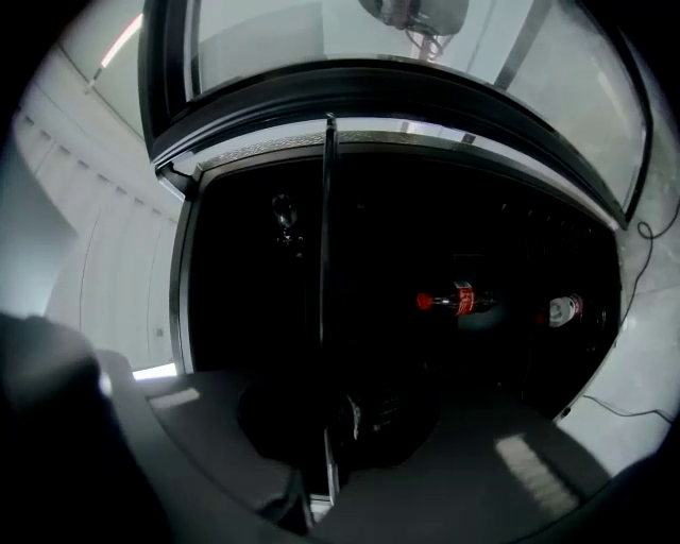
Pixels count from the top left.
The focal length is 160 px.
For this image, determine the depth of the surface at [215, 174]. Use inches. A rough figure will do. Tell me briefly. Relative to the camera, the surface at [215, 174] sits at a depth of 5 in.
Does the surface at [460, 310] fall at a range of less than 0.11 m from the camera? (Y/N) N
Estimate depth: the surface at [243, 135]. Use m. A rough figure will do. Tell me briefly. Looking through the camera, the surface at [243, 135] is about 0.89 m away.
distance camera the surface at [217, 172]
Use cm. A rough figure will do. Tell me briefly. The range from the camera to the surface at [217, 172] is 12 cm.
